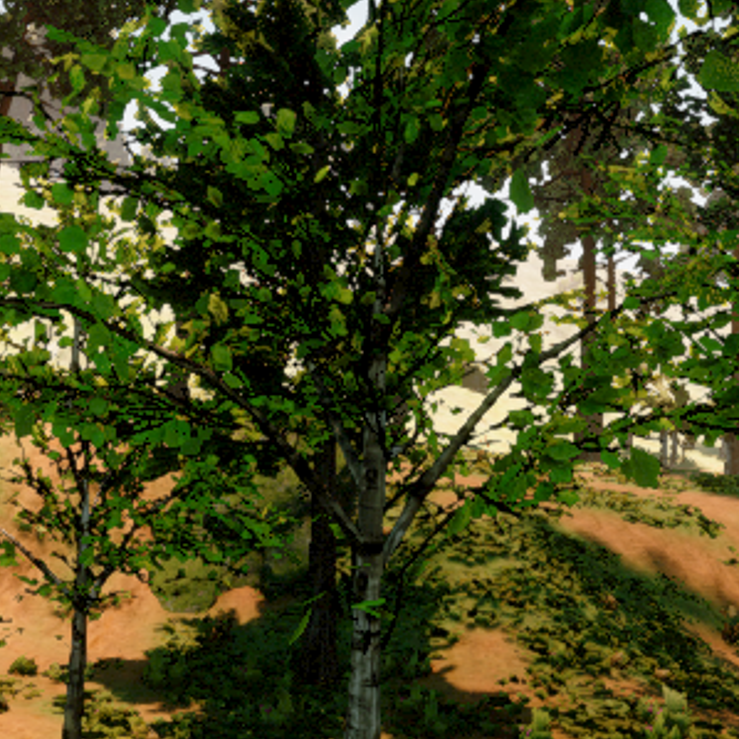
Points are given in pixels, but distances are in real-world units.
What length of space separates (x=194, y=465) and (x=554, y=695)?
8711 mm

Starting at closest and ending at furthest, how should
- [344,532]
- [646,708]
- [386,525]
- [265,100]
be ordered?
[344,532]
[646,708]
[265,100]
[386,525]

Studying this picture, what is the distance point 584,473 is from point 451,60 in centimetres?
2428

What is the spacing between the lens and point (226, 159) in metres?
3.50

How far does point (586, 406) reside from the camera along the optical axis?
11.7 feet

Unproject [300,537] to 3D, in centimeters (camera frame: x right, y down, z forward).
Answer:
(-160, 369, 1720)

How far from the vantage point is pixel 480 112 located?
3836mm

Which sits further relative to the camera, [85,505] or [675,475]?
[675,475]

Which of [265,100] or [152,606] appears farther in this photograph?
[152,606]

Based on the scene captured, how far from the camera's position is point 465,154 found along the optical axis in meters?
5.66

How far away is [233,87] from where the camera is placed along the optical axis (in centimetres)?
1342

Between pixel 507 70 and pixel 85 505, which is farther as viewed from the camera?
pixel 85 505

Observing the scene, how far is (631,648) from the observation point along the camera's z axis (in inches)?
605

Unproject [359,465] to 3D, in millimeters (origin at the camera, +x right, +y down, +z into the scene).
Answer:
(-97, 668, 5475)

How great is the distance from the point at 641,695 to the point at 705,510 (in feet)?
37.5

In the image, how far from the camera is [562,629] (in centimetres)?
1493

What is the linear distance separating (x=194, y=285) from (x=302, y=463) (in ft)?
28.8

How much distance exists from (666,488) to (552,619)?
36.4 feet

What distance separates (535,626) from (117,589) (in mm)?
8403

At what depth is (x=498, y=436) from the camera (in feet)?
174

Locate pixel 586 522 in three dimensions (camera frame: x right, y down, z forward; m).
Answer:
(5.35, 3.88, 20.68)

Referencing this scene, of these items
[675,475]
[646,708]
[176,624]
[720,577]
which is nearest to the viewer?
[646,708]

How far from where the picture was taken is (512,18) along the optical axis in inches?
148
